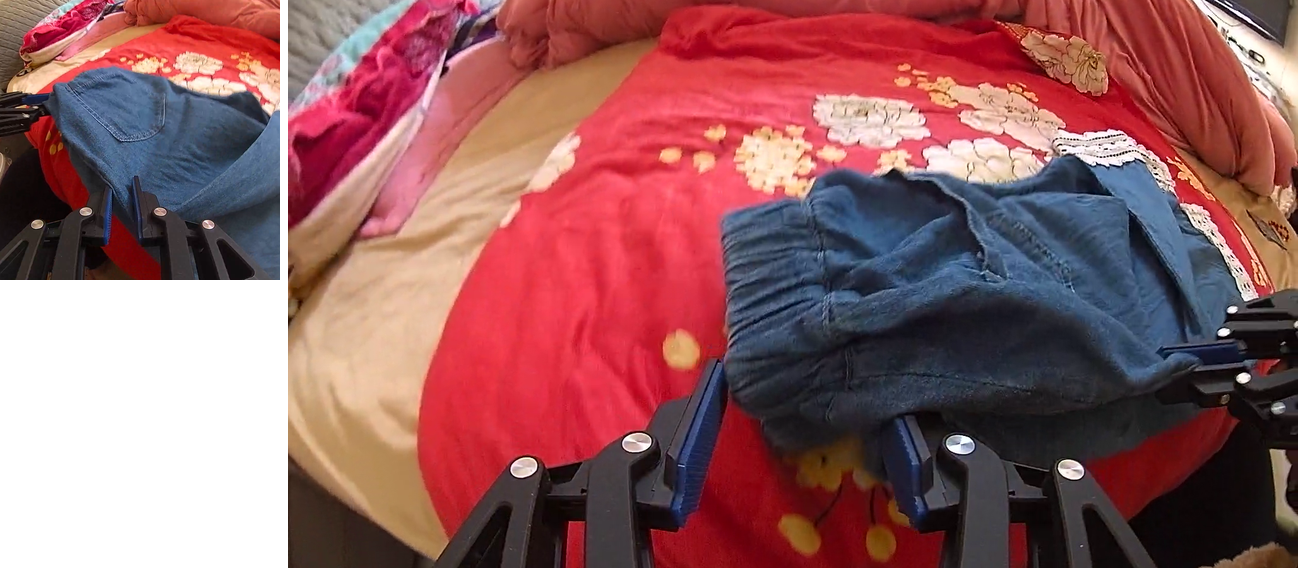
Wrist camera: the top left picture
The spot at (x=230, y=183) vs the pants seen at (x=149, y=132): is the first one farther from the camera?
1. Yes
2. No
2
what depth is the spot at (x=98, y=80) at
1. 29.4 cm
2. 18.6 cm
2
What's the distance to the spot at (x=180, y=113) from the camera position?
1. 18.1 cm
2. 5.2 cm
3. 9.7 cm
1
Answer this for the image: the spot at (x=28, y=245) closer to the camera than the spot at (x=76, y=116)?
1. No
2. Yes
2
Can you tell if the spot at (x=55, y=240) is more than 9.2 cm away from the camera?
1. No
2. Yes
1
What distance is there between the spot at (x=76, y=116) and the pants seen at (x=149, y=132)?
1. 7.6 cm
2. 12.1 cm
1
